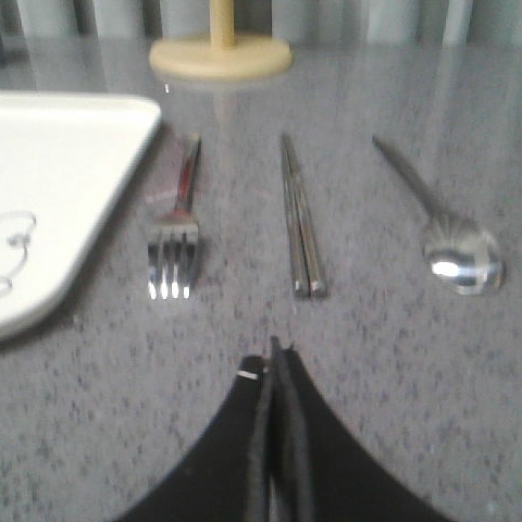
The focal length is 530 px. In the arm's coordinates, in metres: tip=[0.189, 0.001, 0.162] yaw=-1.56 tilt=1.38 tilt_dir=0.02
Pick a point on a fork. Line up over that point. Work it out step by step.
Fork: pixel (173, 245)
Where the gripper would land: below the image
Offset right in the image ≈ -0.050 m
Offset up in the image ≈ 0.139 m
Image right, in the arm's axes = (cos(yaw), sin(yaw)) = (cos(-1.56), sin(-1.56)) = (0.011, -1.000)
Image up, in the arm's axes = (-sin(yaw), cos(yaw)) = (1.000, 0.011)
Move = offset right · image right + offset up · image up = -0.050 · (0.011, -1.000) + 0.139 · (1.000, 0.011) = (0.138, 0.052) m
Goal = tip + move = (0.189, 0.001) + (0.138, 0.052) = (0.327, 0.053) m
Distance to move = √(0.138² + 0.052²) = 0.147 m
Lined up before the move (within 0.02 m)? 0.147 ≥ 0.02, so no
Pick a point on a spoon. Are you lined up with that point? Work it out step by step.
Spoon: pixel (460, 250)
Where the gripper would land: below the image
Offset right in the image ≈ 0.092 m
Offset up in the image ≈ 0.146 m
Image right, in the arm's axes = (cos(yaw), sin(yaw)) = (cos(-1.56), sin(-1.56)) = (0.011, -1.000)
Image up, in the arm's axes = (-sin(yaw), cos(yaw)) = (1.000, 0.011)
Move = offset right · image right + offset up · image up = 0.092 · (0.011, -1.000) + 0.146 · (1.000, 0.011) = (0.147, -0.090) m
Goal = tip + move = (0.189, 0.001) + (0.147, -0.090) = (0.336, -0.089) m
Distance to move = √(0.147² + (-0.090)²) = 0.172 m
Lined up (within 0.02 m)? 0.172 ≥ 0.02, so no
